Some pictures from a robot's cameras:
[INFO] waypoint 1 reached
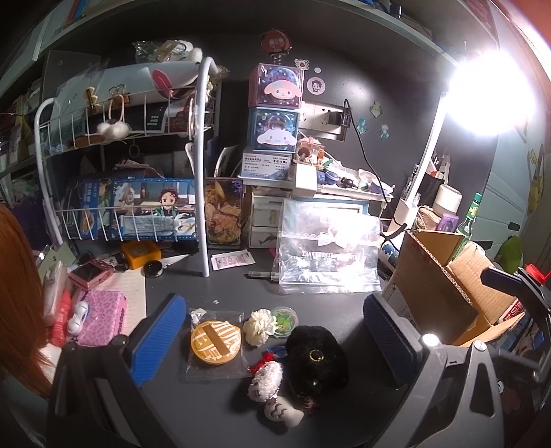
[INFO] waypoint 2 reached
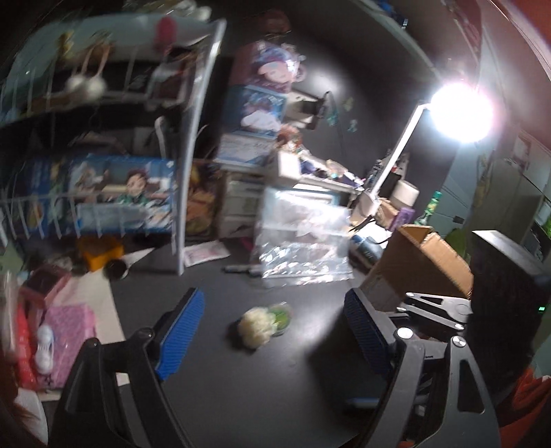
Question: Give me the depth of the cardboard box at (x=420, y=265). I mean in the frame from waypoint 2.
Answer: ~23.3 centimeters

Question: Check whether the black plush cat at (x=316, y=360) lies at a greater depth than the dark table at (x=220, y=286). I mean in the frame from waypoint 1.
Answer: no

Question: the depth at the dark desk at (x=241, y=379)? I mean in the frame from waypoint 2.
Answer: ~21.0 centimeters

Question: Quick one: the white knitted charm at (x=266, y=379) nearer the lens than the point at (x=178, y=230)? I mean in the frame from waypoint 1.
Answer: yes

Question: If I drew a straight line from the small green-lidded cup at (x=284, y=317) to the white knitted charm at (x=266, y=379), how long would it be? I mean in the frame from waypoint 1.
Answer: ~10.6 centimeters

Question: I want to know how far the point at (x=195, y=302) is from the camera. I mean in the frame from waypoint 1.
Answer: ~32.5 centimeters

